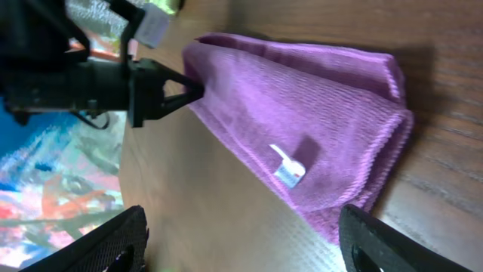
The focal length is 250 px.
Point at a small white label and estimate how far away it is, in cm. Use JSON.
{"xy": [289, 173], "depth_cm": 17.5}
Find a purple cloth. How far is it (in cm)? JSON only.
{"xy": [306, 97], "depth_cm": 16.4}
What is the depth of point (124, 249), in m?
0.078
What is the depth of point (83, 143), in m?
1.142
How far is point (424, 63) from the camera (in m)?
0.128
